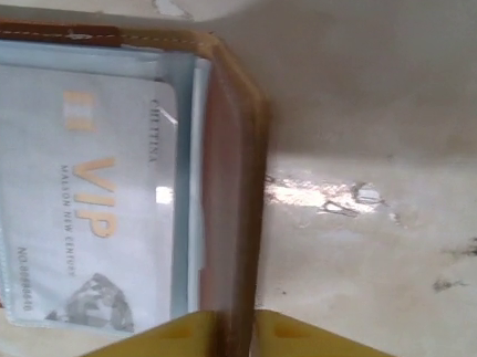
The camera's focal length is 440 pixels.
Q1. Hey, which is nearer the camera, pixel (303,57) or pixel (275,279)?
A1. Pixel (303,57)

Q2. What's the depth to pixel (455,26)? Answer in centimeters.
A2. 11.5cm

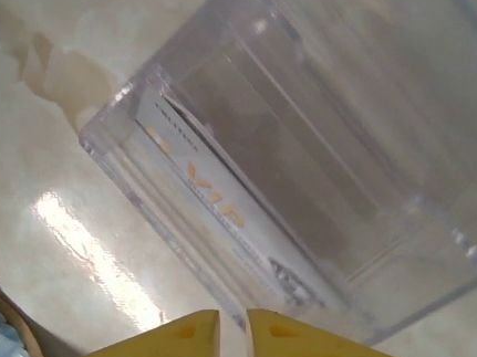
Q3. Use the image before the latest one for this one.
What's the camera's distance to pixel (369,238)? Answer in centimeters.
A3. 14.4cm

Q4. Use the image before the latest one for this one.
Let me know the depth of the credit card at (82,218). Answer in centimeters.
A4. 13.2cm

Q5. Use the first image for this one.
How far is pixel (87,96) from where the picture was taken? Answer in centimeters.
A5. 12.0cm

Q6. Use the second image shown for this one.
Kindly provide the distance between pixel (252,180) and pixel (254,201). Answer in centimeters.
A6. 0.8cm

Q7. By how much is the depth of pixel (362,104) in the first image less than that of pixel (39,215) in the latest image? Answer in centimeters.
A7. 5.7cm

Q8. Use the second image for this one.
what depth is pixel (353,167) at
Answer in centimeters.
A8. 16.8cm

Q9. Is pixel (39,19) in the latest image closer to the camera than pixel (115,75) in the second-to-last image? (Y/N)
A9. N

